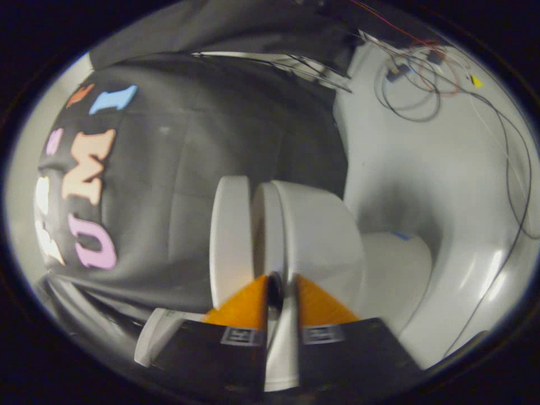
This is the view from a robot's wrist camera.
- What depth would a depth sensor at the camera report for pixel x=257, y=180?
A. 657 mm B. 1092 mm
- A. 657 mm
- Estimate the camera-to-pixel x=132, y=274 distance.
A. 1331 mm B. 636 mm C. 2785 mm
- B. 636 mm
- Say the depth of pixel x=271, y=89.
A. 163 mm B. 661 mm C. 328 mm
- B. 661 mm
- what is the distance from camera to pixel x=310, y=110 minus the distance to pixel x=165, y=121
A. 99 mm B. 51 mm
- A. 99 mm
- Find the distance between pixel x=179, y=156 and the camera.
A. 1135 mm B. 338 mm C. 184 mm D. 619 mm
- D. 619 mm
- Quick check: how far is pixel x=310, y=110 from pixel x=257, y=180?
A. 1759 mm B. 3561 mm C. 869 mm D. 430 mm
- D. 430 mm
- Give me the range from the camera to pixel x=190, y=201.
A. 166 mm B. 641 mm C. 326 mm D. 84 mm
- B. 641 mm
